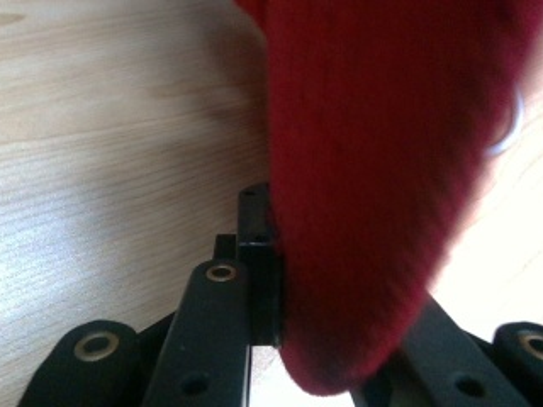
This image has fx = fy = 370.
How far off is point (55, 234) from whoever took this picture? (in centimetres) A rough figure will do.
Somewhere near 12 cm.
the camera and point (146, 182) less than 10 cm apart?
no
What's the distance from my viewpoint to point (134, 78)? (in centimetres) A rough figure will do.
The camera is 15 cm from point (134, 78).
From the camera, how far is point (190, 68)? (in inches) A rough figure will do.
The depth is 7 in.
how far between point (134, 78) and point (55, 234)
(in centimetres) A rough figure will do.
Estimated: 8 cm.
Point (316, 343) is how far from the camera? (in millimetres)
That's 77 mm.
